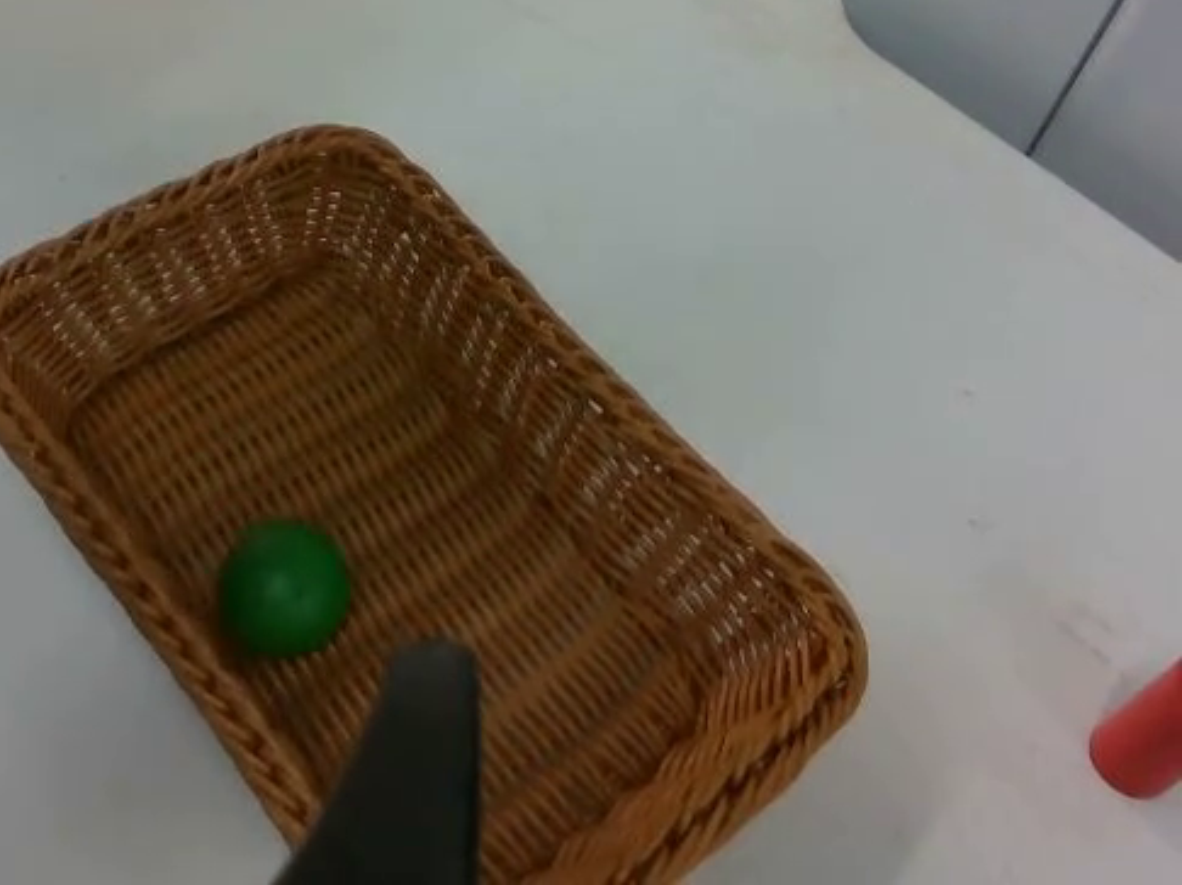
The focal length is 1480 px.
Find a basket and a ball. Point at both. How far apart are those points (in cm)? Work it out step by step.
Basket: at (672, 521), depth ≈ 51.4 cm
Ball: at (280, 587), depth ≈ 48.3 cm
Offset across the image ≈ 13.4 cm
Depth offset = 51.4 − 48.3 = 3.1 cm
Total distance = √(offset across the image² + depth offset²) = √(13.4² + 3.1²) = 13.8 cm
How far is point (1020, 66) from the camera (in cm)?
73.6
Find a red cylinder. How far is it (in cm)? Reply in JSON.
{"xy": [1139, 730], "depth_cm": 49.6}
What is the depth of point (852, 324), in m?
0.64
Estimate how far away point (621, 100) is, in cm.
71.3
